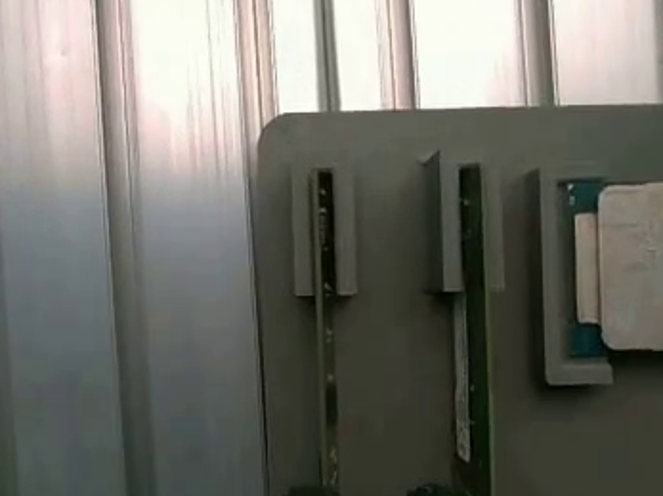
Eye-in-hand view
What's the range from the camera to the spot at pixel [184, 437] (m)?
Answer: about 0.209 m
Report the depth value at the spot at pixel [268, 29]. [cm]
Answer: about 21.6 cm
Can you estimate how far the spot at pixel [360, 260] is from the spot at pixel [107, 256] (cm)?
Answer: about 7.1 cm
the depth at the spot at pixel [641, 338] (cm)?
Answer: about 19.4 cm
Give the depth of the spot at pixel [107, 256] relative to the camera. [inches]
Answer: about 8.3 in
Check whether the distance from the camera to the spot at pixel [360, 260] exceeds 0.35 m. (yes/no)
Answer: no
